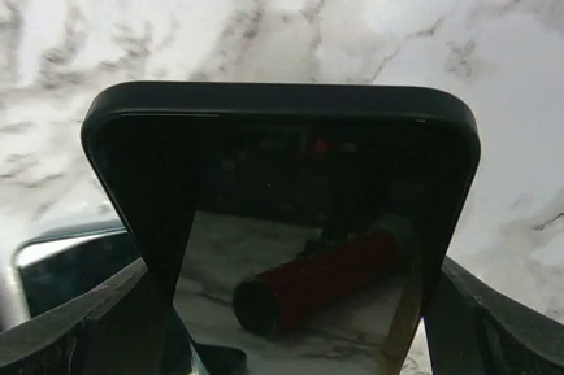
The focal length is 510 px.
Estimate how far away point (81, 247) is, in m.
0.22
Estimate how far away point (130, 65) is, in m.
0.22
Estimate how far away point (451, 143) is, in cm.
8.9
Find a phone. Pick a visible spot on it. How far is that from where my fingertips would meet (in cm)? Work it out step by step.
Where the fingertips would meet: at (297, 261), depth ≈ 14.9 cm
Phone: at (293, 210), depth ≈ 10.7 cm
Forward = object depth − fingertip depth = 10.7 − 14.9 = -4.2 cm
Right of the fingertips ≈ 0.1 cm
Down from the fingertips ≈ -1.6 cm
Distance = √(forward² + right² + down²) = √((-4.2)² + 0.1² + (-1.6)²) = 4.5 cm
